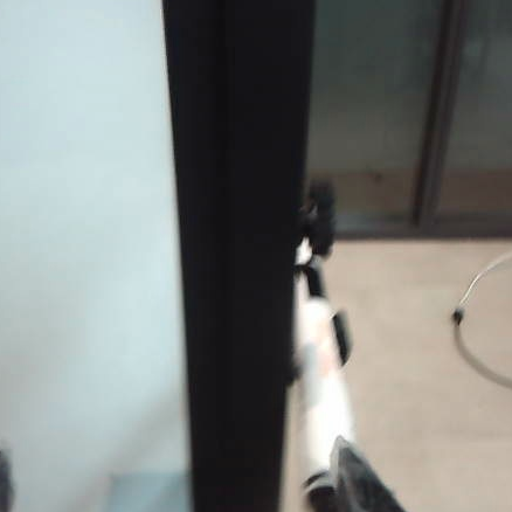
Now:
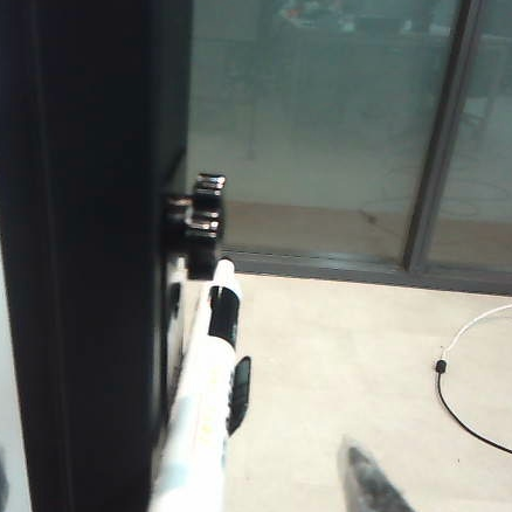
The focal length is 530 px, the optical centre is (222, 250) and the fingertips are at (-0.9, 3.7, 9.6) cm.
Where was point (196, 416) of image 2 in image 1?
[320, 356]
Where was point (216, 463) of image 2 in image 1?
[339, 386]
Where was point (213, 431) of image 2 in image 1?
[332, 365]
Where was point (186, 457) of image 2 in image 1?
[319, 384]
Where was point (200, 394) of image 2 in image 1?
[318, 340]
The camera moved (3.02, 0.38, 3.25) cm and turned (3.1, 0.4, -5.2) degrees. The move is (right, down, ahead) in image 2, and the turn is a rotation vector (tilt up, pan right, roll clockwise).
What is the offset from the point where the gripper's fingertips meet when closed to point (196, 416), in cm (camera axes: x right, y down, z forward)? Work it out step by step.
Same point in image 1: (320, 356)
Lens distortion: small
With the camera's turn undone = (320, 356) rotated by (-3.1, -0.4, 5.2) degrees = (306, 394)
Shift in x = 306 - 196 = 110 px
Pixels from centre = 306 - 222 = 84 px
Depth = (focal length * move right - pixels from centre * move ahead) / shift = (530 * 3.02 - 84 * 3.25) / 110 = (1600.6 - 273) / 110 = 1327.6 / 110 = 12.1 cm
Right of the camera = (x - centre x) * depth / focal length = (196 - 222) * 12.1 / 530 = -0.6 cm
Down from the camera = (y - centre y) * depth / focal length = (416 - 250) * 12.1 / 530 = 3.8 cm
Offset = (right, down, depth) - fingertips = (-0.6, 3.8, 12.1) - (-0.9, 3.7, 9.6) = (0.3, 0.1, 2.5) cm
Between the fingers? no
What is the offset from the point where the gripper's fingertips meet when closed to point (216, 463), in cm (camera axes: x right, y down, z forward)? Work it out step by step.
Same point in image 1: (339, 386)
Lens distortion: small
With the camera's turn undone = (339, 386) rotated by (-3.1, -0.4, 5.2) degrees = (323, 427)
Shift in x = 323 - 216 = 107 px
Pixels from centre = 323 - 222 = 101 px
Depth = (focal length * move right - pixels from centre * move ahead) / shift = (530 * 3.02 - 101 * 3.25) / 107 = (1600.6 - 328.25) / 107 = 1272.35 / 107 = 11.9 cm
Right of the camera = (x - centre x) * depth / focal length = (216 - 222) * 11.9 / 530 = -0.1 cm
Down from the camera = (y - centre y) * depth / focal length = (463 - 250) * 11.9 / 530 = 4.8 cm
Offset = (right, down, depth) - fingertips = (-0.1, 4.8, 11.9) - (-0.9, 3.7, 9.6) = (0.8, 1.1, 2.3) cm
Between the fingers? no
